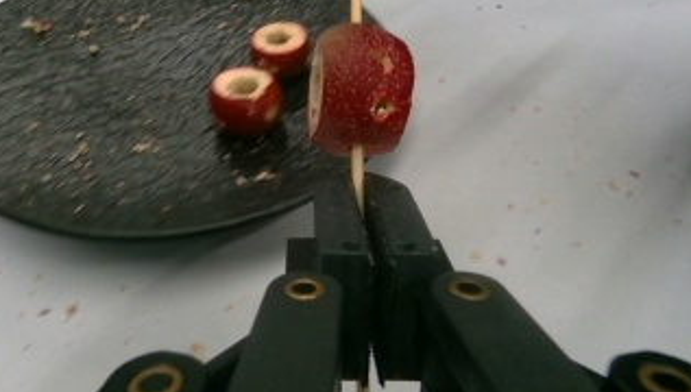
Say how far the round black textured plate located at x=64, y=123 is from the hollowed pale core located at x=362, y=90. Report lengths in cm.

16.4 centimetres

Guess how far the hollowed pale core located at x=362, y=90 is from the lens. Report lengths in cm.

8.4 centimetres

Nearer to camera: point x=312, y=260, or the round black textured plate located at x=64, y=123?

point x=312, y=260

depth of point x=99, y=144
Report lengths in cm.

18.7 centimetres

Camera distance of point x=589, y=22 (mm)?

319 millimetres

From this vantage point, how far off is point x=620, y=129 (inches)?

9.8 inches

